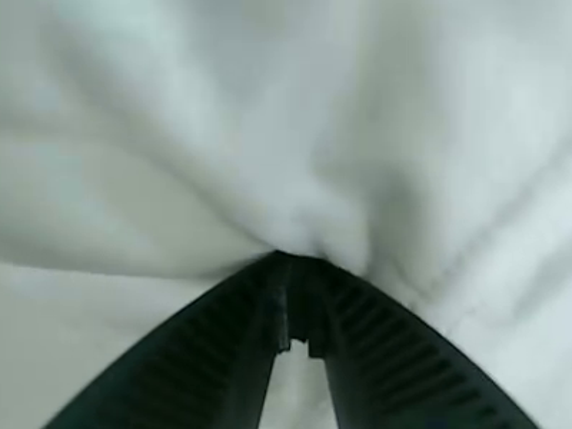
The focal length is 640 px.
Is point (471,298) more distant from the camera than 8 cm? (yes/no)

Yes.

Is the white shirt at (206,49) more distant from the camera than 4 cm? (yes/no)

Yes.

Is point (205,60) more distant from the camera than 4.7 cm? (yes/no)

Yes.

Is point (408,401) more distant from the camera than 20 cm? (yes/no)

No.

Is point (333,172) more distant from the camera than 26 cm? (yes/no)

No.

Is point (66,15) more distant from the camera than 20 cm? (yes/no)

No.

